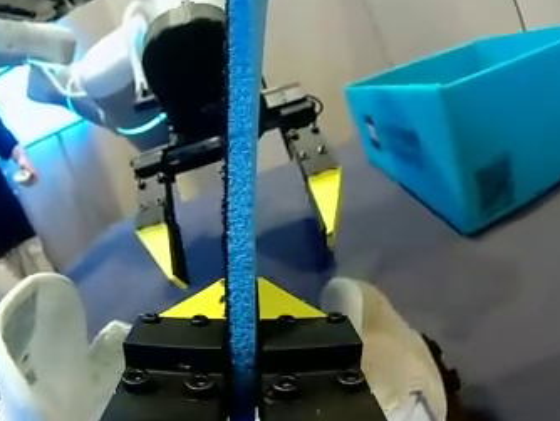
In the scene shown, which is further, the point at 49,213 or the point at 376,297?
the point at 49,213

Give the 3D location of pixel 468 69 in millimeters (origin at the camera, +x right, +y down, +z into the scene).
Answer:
(378, -256, 582)

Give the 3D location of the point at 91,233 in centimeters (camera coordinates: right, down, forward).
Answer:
(-119.8, 18.8, 204.4)

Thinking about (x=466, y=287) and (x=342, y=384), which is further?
(x=466, y=287)

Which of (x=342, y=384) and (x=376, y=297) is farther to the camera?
(x=376, y=297)

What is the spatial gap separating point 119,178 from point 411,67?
1.814 m

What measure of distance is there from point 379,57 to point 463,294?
5.444 ft

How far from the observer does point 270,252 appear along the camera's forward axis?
1.433ft

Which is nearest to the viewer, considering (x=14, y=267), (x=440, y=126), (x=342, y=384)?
(x=342, y=384)

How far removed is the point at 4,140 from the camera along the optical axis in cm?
111.9

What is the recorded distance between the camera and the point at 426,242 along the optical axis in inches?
12.78

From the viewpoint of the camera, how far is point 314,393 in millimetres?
71

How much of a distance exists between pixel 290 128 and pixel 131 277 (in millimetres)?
399

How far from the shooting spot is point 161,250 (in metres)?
0.193

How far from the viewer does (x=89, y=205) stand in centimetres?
197.0

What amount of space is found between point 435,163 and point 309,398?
11.85 inches

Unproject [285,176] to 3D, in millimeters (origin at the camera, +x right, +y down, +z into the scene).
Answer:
(12, -70, 737)

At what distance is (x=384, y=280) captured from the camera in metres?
0.298

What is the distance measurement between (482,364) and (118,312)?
39.9 cm

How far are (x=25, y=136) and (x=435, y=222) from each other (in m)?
2.139

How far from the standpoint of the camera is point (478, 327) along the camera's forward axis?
203 mm

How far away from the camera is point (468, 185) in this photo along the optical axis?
0.283 m

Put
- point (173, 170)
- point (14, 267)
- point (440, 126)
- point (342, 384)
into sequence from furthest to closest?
1. point (14, 267)
2. point (440, 126)
3. point (173, 170)
4. point (342, 384)
